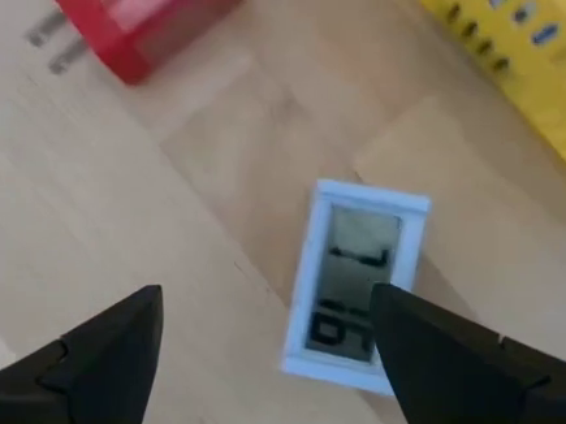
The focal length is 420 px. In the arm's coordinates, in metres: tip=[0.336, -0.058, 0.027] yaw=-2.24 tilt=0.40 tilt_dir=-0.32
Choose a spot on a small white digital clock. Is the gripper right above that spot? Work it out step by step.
Small white digital clock: at (351, 293)
Where the gripper would land: (278, 285)
Offset right in the image ≈ 0.023 m
Offset up in the image ≈ -0.001 m
Image right, in the arm's axes = (cos(yaw), sin(yaw)) = (cos(-2.24), sin(-2.24)) = (-0.620, -0.784)
Image up, in the arm's axes = (-sin(yaw), cos(yaw)) = (0.784, -0.620)
Move = offset right * image right + offset up * image up = 0.023 * (-0.620, -0.784) + (-0.001) * (0.784, -0.620) = (-0.015, -0.017) m
Goal = tip + move = (0.336, -0.058) + (-0.015, -0.017) = (0.321, -0.075) m
Length of the move = sqrt((-0.015)^2 + (-0.017)^2) = 0.023 m
Lined up (within 0.02 m)? 0.023 >= 0.02, so no
